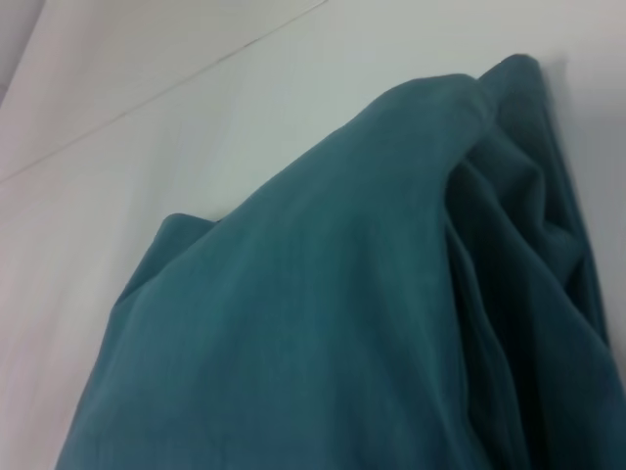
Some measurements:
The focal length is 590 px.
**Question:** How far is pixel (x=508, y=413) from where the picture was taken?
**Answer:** Roughly 20.0 cm.

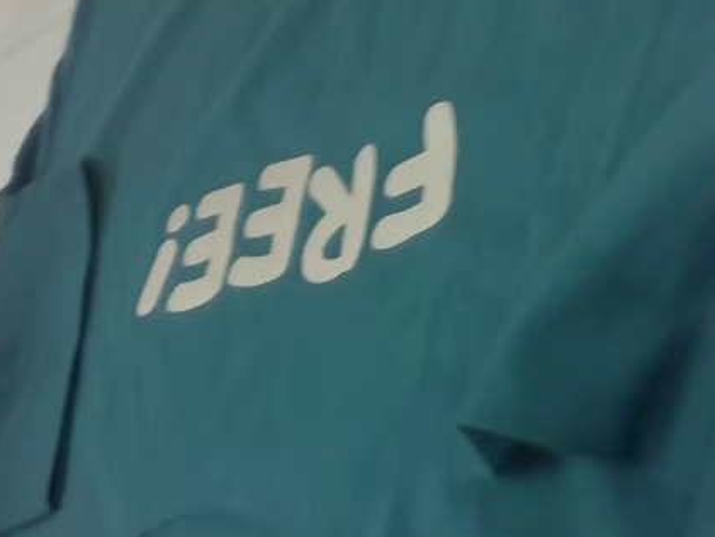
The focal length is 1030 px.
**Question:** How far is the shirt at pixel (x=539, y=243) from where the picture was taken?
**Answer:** Roughly 28.8 cm.

